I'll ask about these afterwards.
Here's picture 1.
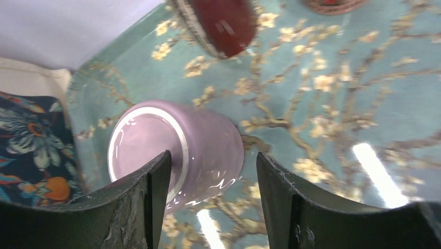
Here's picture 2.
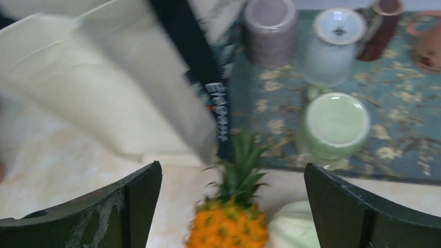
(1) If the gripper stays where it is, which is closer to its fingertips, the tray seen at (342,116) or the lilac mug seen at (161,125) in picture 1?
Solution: the lilac mug
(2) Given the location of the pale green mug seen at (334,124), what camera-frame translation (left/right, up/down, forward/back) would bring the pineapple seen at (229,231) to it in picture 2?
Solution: right: 12.6 centimetres, up: 11.7 centimetres, forward: 3.4 centimetres
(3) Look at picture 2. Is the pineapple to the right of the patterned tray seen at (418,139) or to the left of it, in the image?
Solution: left
